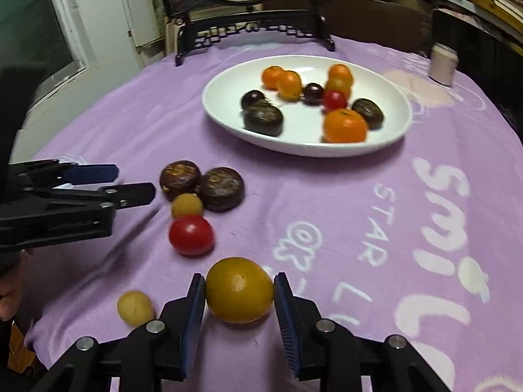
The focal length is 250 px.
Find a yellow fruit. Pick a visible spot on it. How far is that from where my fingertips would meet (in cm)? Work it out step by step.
Where the fingertips would meet: at (243, 285), depth ≈ 12.9 cm
Yellow fruit: at (239, 289), depth ≈ 11.4 cm
Ahead = object depth − fingertip depth = 11.4 − 12.9 = -1.5 cm
Right of the fingertips ≈ -0.2 cm
Down from the fingertips ≈ -0.2 cm
Straight-line distance = √(ahead² + right² + down²) = √((-1.5)² + (-0.2)² + (-0.2)²) = 1.5 cm
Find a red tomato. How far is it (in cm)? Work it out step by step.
Position in the image: (190, 236)
Edges: (168, 235), (214, 235)
Size in the image = 214 − 168 = 46 px
Real size ≈ 3.2 cm
Distance from the camera = focal length × real size ÷ size in the image = 250 × 3.2 ÷ 46 = 17.4 cm
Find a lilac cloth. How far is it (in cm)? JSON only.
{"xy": [428, 239], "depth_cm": 15.3}
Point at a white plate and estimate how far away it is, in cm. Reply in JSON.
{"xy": [300, 135], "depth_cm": 23.6}
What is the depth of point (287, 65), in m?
0.326
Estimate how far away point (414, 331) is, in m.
0.117
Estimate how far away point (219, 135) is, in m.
0.264
